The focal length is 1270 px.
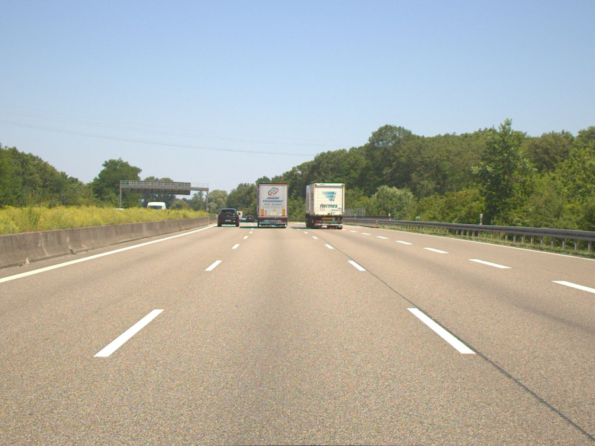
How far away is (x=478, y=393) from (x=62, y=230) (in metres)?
30.5

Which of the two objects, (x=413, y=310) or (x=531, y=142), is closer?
(x=413, y=310)

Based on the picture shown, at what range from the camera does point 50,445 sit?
26.4ft

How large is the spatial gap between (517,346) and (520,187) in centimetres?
6251

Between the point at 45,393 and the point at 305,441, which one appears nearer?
the point at 305,441

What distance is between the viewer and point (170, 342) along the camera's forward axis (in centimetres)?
1431

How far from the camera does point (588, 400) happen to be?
10156 mm

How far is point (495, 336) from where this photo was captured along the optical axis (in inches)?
596

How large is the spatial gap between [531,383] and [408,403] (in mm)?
1647

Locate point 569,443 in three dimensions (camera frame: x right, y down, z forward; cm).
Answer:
(178, 143, 833)

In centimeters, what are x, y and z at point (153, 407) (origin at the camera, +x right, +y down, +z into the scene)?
(-110, 139, 971)

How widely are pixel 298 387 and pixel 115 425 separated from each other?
2226mm

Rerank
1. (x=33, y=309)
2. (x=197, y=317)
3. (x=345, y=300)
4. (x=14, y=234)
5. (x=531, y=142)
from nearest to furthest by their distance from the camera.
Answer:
(x=197, y=317)
(x=33, y=309)
(x=345, y=300)
(x=14, y=234)
(x=531, y=142)

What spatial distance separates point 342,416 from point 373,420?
0.75 ft

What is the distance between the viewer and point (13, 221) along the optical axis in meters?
35.2

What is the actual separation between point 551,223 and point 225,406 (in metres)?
51.1

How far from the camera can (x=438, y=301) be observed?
20.3 metres

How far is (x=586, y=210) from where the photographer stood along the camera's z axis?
5535 cm

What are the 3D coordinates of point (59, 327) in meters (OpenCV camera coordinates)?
(-2.99, 1.31, 16.00)

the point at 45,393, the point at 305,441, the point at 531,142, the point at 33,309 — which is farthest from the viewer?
the point at 531,142

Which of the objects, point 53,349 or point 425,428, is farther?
point 53,349

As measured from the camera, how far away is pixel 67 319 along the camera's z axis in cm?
1714

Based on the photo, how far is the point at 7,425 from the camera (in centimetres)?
879
